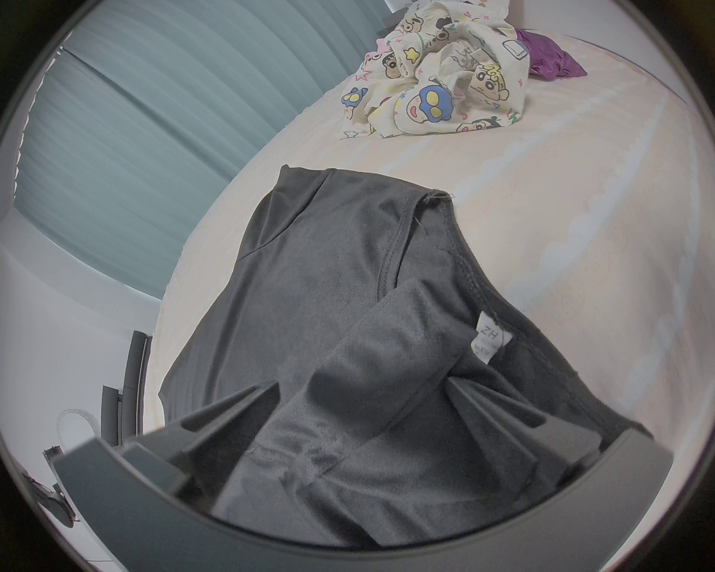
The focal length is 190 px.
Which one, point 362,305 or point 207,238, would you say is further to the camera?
point 207,238

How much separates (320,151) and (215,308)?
0.968ft

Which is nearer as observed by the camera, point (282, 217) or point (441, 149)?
point (441, 149)

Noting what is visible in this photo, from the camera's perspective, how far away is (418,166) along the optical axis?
14.9 cm

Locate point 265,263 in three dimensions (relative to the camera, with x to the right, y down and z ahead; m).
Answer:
(-0.103, -0.025, 0.203)

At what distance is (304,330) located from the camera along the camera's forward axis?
0.430 ft

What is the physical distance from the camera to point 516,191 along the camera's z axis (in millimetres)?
96

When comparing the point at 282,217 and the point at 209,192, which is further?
the point at 209,192

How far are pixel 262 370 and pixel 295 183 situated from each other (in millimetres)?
215

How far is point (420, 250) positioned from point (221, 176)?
160.1cm

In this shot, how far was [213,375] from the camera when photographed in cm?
17.8

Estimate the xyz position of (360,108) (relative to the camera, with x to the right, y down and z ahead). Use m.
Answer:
(0.004, -0.230, 0.196)

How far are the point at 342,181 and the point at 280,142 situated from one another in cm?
60.6

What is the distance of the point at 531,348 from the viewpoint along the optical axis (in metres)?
0.064

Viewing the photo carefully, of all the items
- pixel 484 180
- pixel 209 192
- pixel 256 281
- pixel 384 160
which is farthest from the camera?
pixel 209 192

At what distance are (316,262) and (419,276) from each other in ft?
0.279

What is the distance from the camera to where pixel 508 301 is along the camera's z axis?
0.081 meters

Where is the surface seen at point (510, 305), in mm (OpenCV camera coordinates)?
(71, 9, 75)

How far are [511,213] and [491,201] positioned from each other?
0.053 feet

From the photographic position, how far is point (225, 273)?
0.279 m

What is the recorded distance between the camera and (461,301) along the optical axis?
3.49 inches

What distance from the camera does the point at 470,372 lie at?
3.11 inches

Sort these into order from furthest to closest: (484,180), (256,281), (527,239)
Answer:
(256,281)
(484,180)
(527,239)
